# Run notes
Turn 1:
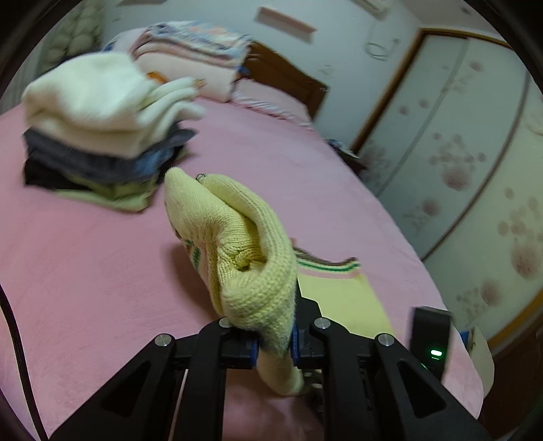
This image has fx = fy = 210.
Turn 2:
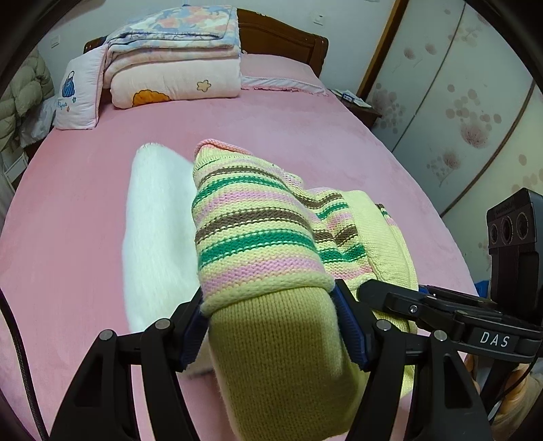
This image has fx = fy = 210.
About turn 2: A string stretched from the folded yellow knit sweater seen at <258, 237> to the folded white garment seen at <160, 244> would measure 15.3 cm.
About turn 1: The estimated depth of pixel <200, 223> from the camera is 10.0 cm.
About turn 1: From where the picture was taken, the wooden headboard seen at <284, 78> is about 134.5 cm away.
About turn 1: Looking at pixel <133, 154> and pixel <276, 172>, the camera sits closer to pixel <133, 154>.
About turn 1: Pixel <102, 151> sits 16.9 cm from the camera.
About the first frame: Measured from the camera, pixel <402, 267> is 41.5 cm away.
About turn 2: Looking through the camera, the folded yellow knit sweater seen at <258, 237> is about 9.6 cm away.
